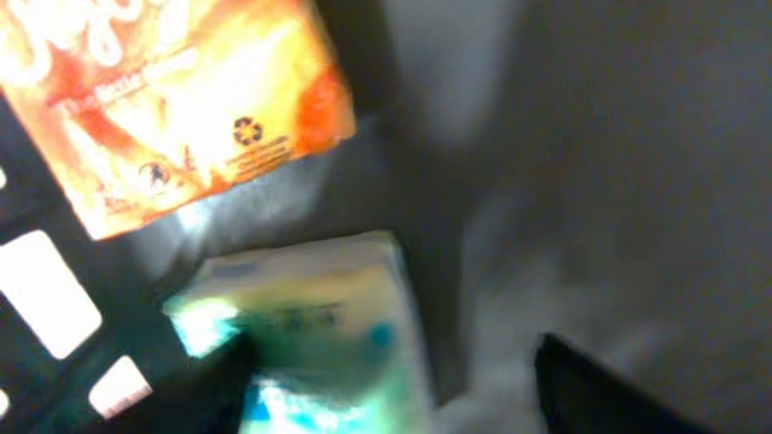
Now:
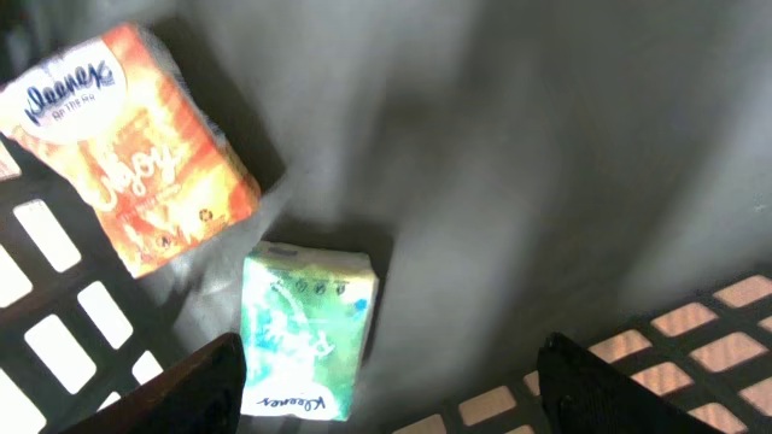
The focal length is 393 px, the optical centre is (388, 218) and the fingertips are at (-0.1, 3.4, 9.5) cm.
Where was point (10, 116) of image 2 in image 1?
out of view
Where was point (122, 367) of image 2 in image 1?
[71, 389]
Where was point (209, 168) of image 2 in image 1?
[266, 23]
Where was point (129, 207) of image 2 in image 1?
[81, 89]
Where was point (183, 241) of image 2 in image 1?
[196, 181]
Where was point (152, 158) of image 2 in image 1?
out of view
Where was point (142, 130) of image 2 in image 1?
out of view
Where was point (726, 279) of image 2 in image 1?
out of view
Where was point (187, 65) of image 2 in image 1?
out of view
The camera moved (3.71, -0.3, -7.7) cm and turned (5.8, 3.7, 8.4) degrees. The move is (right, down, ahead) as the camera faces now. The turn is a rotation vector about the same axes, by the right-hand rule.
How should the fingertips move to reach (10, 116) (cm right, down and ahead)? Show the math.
Same point in image 1: out of view, so can't triangulate
Depth ≈ 12.2 cm
Right of the camera ≈ -11.9 cm
Down from the camera ≈ -3.2 cm
Offset = (right, down, depth) − fingertips = (-11.9, -3.2, 12.2) − (-0.1, 3.4, 9.5) = (-11.8, -6.6, 2.7) cm
Between the fingers? no
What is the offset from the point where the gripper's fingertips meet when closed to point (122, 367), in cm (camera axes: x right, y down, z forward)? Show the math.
Same point in image 1: (71, 389)
Lens distortion: small
Without the rotation = (71, 389) rotated by (-5.8, -3.7, -8.4) degrees = (41, 503)
Disparity in y = 503 − 367 = 136 px
Pixels from centre = 503 − 218 = 285 px
Depth = (focal length × move down − pixels from centre × move ahead) ÷ disparity = (393 × (-0.3) − 285 × (-7.7)) ÷ 136 = (-117.9 − (-2194.5)) ÷ 136 = 2076.6 ÷ 136 = 15.3 cm
Right of the camera ≈ -10.5 cm
Down from the camera ≈ 5.9 cm
Offset = (right, down, depth) − fingertips = (-10.5, 5.9, 15.3) − (-0.1, 3.4, 9.5) = (-10.4, 2.5, 5.8) cm
Between the fingers? no
